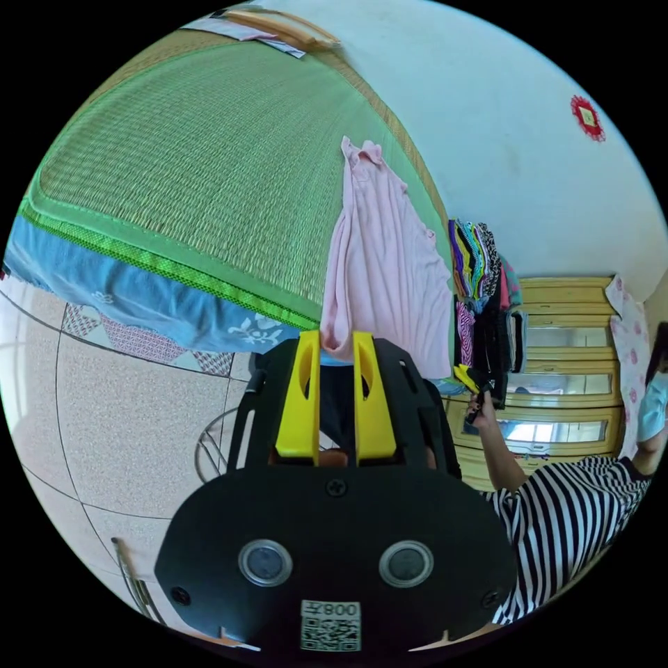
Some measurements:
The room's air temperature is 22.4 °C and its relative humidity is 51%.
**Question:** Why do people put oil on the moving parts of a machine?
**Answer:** Oil reduces friction, so the parts move smoothly and wear out more slowly.

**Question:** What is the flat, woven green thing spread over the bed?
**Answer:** A sleeping mat

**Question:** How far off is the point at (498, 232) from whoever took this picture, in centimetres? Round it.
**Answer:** 104 centimetres

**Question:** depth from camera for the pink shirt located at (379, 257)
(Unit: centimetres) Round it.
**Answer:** 35 centimetres

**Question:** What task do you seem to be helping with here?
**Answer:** Folding or sorting clothes

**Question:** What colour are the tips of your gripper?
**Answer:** The gripper tips are yellow.

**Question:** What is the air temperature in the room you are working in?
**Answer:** 22.4 °C

